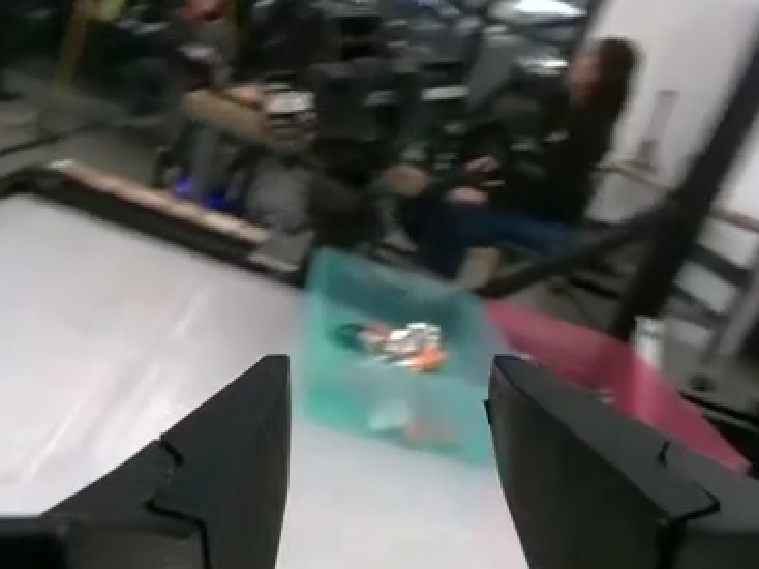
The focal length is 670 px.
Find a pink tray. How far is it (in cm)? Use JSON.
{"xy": [578, 352], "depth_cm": 78.6}
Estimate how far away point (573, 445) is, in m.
0.076
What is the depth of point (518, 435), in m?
0.092
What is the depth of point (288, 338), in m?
0.645
